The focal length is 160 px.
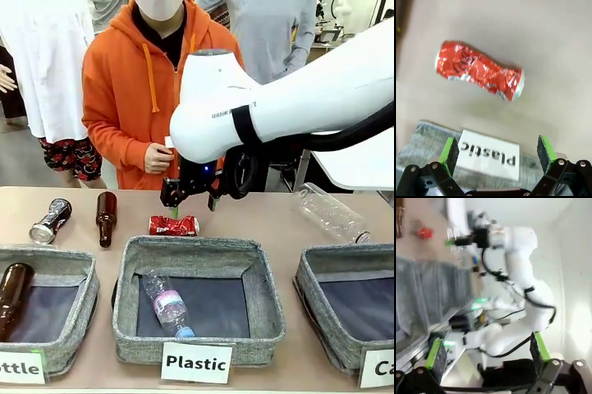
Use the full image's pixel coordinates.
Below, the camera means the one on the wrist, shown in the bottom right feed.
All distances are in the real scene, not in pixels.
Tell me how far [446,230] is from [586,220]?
2.310 m

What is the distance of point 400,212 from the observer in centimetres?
35.6

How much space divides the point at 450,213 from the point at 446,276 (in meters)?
0.729

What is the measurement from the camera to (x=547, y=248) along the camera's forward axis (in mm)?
3753

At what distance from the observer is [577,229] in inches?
95.27

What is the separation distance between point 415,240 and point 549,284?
12.390 feet

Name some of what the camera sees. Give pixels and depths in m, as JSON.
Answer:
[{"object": "red can", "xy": [424, 232], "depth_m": 0.526}]

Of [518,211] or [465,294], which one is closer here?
[465,294]

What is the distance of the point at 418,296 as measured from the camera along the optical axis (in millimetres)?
393

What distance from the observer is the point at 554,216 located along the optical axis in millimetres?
3060

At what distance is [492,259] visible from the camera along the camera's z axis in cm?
400.9

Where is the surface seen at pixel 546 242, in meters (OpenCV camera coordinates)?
(1.374, -1.366, 3.728)

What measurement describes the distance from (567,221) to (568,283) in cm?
140.7

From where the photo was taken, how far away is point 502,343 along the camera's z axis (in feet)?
2.918

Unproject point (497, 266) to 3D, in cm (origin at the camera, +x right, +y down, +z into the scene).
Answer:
(10.1, -76.1, 401.5)

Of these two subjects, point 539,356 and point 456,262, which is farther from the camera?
point 456,262

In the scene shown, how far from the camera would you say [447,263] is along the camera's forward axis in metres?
0.645

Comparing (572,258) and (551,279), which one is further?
(551,279)
